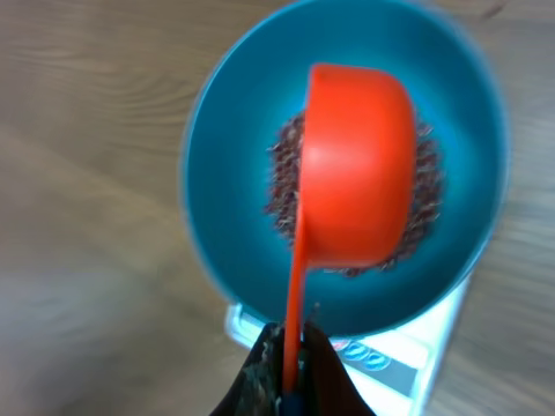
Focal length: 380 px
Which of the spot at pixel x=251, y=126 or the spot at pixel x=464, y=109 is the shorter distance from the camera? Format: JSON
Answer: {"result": "spot at pixel x=464, y=109"}
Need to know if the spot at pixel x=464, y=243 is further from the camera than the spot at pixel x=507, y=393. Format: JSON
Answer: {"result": false}
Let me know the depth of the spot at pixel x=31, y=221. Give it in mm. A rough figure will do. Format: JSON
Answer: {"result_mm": 467}
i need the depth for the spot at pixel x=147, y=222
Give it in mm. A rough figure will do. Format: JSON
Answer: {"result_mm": 374}
